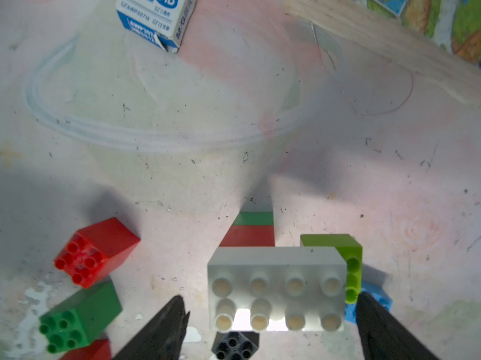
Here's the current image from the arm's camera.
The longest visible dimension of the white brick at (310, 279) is 55 millimetres.
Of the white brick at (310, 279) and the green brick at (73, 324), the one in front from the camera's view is the white brick.
